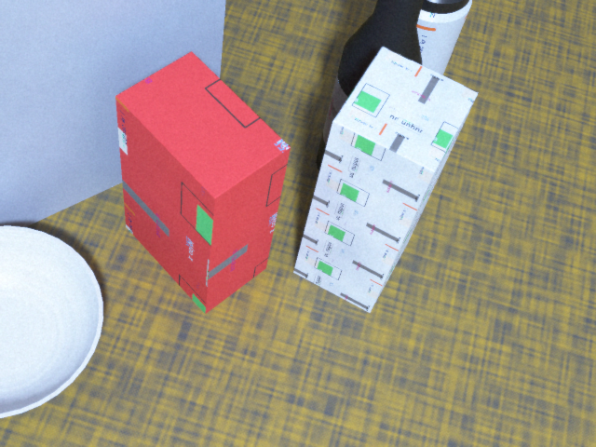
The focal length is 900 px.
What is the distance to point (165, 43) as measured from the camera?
63.2cm

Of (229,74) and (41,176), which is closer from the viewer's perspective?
(41,176)

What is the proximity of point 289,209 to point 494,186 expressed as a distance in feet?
0.609

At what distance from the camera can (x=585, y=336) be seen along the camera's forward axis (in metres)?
0.725

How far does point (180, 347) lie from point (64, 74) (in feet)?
0.720

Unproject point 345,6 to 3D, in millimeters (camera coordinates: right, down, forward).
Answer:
(46, -211, 876)

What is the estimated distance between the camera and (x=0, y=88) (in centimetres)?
57.1

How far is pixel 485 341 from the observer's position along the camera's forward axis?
0.712 metres

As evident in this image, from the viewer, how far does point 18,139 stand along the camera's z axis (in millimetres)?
621

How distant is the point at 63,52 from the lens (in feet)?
1.898

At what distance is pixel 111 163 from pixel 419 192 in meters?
0.272

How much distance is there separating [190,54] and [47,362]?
247 mm

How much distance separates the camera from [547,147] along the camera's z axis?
0.819 metres

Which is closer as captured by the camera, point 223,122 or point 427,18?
point 223,122

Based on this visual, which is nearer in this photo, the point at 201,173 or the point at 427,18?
the point at 201,173

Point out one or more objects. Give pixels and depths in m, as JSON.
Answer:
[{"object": "box", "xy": [199, 179], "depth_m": 0.553}]

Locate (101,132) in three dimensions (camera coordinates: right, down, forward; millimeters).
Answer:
(-147, -68, 672)

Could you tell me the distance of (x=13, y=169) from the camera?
64.4 cm
